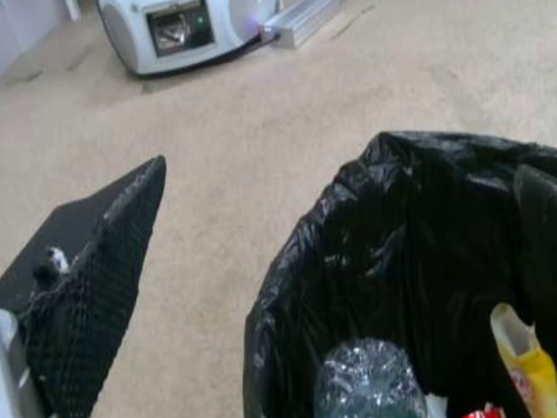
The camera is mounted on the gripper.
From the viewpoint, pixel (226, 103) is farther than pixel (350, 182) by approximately 71.2 cm.
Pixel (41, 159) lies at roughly 102.5 cm from the camera.
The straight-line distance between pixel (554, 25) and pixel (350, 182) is 91.0 cm.
